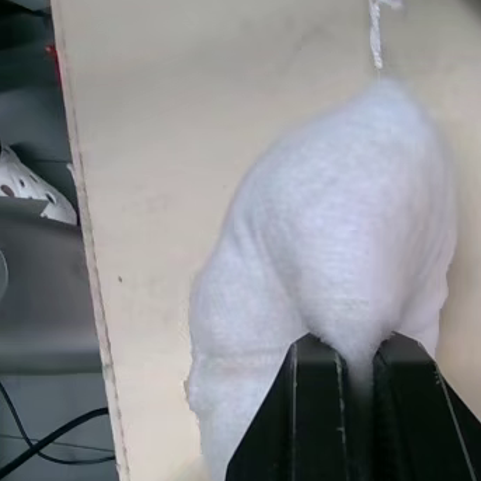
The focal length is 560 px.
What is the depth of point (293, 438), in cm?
6.6
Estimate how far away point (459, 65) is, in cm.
16.1
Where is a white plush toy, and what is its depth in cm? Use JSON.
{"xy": [334, 248], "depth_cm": 8.6}
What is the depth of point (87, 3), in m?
0.188
